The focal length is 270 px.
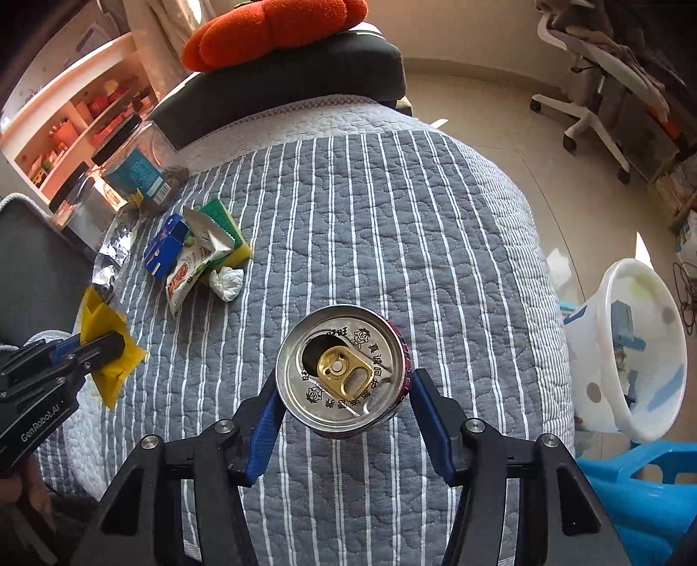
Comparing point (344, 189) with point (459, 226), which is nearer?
point (459, 226)

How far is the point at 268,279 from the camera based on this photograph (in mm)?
247

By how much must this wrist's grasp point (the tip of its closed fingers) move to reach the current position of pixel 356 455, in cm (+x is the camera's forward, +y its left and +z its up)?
(4.8, -0.4, -7.4)

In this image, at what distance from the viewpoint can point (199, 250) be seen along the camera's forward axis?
237mm

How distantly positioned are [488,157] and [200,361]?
86.9 centimetres

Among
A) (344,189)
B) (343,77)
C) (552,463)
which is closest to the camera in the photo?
(552,463)

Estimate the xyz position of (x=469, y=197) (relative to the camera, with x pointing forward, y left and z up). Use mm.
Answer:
(250, -127, 116)

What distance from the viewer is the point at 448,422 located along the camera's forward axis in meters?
0.08

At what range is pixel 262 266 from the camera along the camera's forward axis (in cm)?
25.6

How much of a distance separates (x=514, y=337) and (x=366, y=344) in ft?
0.53

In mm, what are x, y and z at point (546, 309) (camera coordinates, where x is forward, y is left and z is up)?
(195, -178, -3)

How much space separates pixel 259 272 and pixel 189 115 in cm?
43.7

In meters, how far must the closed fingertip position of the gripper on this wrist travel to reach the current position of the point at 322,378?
0.04

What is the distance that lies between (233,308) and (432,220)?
21.1 centimetres

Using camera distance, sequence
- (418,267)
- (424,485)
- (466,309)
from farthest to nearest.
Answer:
(418,267) > (466,309) > (424,485)

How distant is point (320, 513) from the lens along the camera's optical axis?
161 millimetres

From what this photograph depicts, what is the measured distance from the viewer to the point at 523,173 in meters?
0.61

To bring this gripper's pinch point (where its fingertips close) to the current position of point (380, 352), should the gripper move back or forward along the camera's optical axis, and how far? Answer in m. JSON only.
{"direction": "back", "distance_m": 0.028}

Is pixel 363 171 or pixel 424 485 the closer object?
pixel 424 485

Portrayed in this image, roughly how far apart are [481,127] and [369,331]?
100.1 cm

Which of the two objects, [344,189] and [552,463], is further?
[344,189]

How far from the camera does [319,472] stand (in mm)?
175

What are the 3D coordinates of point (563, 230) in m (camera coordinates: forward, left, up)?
(0.525, -0.568, 0.202)

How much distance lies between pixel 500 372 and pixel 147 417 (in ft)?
1.12

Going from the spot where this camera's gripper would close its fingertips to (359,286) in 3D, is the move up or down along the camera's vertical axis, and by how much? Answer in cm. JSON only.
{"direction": "up", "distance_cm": 5.4}

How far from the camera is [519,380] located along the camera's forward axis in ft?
0.59

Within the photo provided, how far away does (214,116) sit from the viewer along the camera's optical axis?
37.5 centimetres
